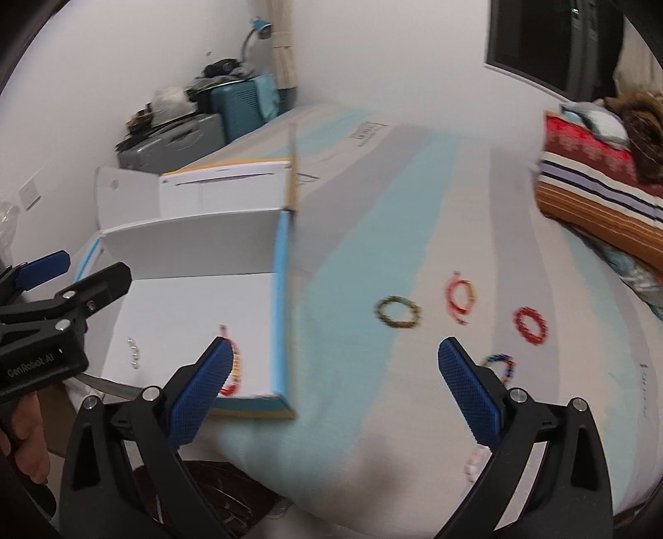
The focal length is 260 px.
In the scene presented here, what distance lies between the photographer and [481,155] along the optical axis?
0.859 meters

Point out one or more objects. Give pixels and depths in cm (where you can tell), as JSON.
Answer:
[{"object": "white open box", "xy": [187, 232], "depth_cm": 31.6}, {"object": "red bead bracelet", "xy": [530, 324]}, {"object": "green-brown bead bracelet", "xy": [398, 311]}, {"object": "multicolour bracelet", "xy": [502, 367]}, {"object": "short pearl string", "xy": [134, 353]}, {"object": "red cord bracelet", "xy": [234, 373]}]

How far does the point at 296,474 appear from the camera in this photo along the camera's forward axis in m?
0.206

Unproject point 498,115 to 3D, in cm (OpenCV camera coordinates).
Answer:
(72.6, -70.0, 83.1)

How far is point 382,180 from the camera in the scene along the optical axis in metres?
0.665

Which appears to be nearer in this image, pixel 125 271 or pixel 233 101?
pixel 125 271

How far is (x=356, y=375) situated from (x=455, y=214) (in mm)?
466

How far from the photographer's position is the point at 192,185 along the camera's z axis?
0.489 metres

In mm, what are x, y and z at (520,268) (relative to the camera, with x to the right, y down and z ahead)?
(383, -2, 440)

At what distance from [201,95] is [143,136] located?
0.339 m

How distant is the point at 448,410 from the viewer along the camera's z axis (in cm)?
25.4

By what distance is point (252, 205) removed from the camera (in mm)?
518

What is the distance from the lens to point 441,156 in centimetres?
83.5

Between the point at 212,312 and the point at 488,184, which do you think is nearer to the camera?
the point at 212,312

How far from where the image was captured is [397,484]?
0.196m

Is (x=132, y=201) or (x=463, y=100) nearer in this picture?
(x=132, y=201)

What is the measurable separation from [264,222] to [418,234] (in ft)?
1.018

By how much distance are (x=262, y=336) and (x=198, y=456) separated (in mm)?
188
